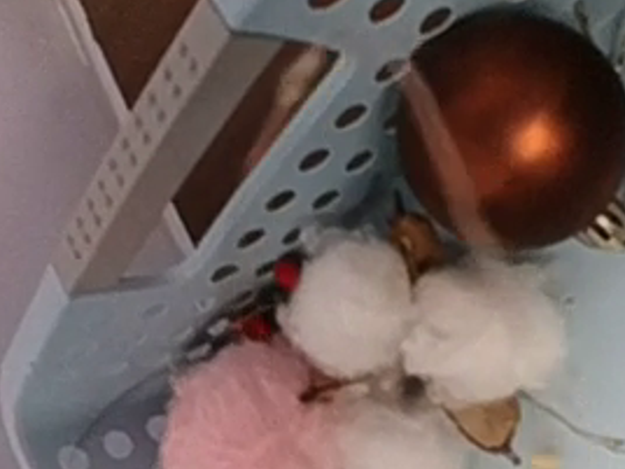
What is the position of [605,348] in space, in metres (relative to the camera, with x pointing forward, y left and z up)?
(0.172, -0.068, -0.026)

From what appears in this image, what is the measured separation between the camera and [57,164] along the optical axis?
1.140 ft

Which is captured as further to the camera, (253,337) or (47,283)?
(253,337)

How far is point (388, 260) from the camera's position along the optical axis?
0.18m

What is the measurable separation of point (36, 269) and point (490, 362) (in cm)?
21.0

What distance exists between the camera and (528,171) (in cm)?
13.9

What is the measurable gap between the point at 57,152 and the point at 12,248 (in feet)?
0.20

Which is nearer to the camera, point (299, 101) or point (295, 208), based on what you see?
point (299, 101)

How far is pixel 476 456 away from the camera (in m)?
0.18

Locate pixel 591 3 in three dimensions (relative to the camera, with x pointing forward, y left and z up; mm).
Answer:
(165, -62, 53)

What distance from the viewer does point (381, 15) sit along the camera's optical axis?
0.14 m

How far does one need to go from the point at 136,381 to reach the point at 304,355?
0.199ft

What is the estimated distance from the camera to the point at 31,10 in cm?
39.2

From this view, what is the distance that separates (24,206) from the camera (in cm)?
32.4

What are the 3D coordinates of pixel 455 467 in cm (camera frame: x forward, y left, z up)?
(17.8, -3.3, -5.5)

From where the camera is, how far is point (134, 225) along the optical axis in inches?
6.50

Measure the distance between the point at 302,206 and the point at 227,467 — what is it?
0.07 m

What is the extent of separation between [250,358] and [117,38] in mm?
157

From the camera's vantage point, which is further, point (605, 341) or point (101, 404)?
point (101, 404)

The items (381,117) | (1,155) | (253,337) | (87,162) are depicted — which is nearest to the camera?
(381,117)

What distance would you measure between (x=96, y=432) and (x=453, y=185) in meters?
0.14

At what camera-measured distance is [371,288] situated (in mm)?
176

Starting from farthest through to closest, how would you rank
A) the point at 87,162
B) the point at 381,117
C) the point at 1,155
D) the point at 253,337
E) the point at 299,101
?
the point at 87,162 → the point at 1,155 → the point at 253,337 → the point at 381,117 → the point at 299,101
